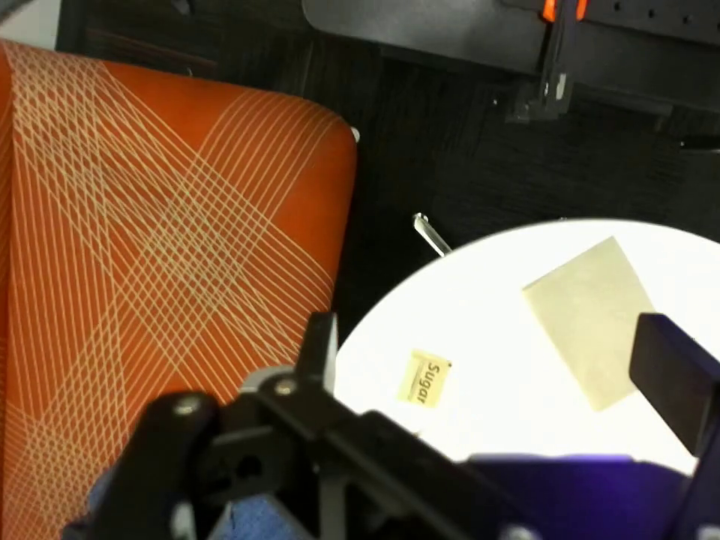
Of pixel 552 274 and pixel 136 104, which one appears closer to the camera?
pixel 552 274

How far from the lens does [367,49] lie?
46.45 inches

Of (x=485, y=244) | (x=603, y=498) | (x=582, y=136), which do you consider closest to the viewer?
(x=603, y=498)

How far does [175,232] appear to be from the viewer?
833mm

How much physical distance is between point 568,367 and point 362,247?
766 millimetres

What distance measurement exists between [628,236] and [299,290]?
1.560ft

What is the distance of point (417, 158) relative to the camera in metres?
1.227

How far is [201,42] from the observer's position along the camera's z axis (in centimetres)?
121.2

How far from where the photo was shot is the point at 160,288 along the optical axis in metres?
0.856

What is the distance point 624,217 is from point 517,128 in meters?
0.316

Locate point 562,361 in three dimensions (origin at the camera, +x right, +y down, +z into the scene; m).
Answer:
(0.212, 0.095, 0.567)

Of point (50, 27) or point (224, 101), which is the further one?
point (50, 27)

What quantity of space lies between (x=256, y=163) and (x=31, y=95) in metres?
0.331

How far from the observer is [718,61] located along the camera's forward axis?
398 mm

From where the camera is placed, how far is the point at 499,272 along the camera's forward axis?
21.57 inches

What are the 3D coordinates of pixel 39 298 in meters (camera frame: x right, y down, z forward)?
(-0.498, 0.045, 0.876)

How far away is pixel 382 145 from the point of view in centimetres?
122.7

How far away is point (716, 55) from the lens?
0.397 m

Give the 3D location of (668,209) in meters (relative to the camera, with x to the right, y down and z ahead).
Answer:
(0.690, -0.135, 1.209)

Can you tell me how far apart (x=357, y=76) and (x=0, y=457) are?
3.207 feet

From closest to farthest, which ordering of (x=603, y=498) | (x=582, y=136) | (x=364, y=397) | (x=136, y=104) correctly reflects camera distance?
(x=603, y=498), (x=364, y=397), (x=136, y=104), (x=582, y=136)

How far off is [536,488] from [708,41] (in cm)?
42.4

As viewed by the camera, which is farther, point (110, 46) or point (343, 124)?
point (110, 46)
